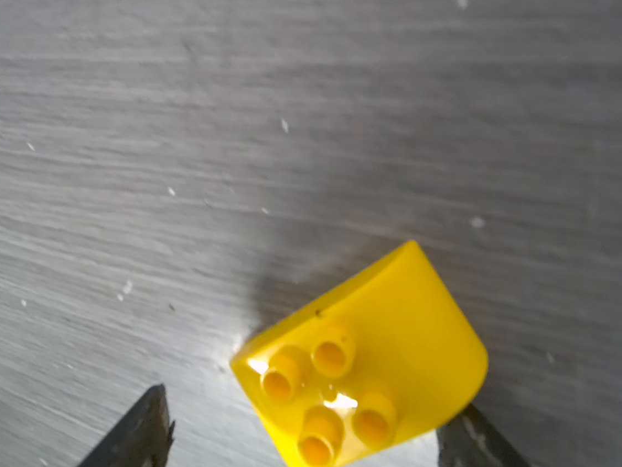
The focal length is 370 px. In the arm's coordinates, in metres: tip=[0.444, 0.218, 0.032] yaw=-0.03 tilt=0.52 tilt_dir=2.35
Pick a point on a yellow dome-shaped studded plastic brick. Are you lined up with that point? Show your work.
Yellow dome-shaped studded plastic brick: pixel (362, 373)
Going straight down, the gripper lands at: (312, 402)
Offset right in the picture ≈ 0.015 m
Offset up in the picture ≈ 0.014 m
Picture right, in the arm's axes = (cos(yaw), sin(yaw)) = (cos(-0.03), sin(-0.03)) = (1.000, -0.030)
Picture up, in the arm's axes = (-sin(yaw), cos(yaw)) = (0.030, 1.000)
Move = offset right × picture right + offset up × picture up = 0.015 × (1.000, -0.030) + 0.014 × (0.030, 1.000) = (0.015, 0.014) m
New position = tip + move = (0.444, 0.218) + (0.015, 0.014) = (0.459, 0.232) m
Length of the move = √(0.015² + 0.014²) = 0.021 m
Lined up (within 0.02 m)? 0.021 ≥ 0.02, so no
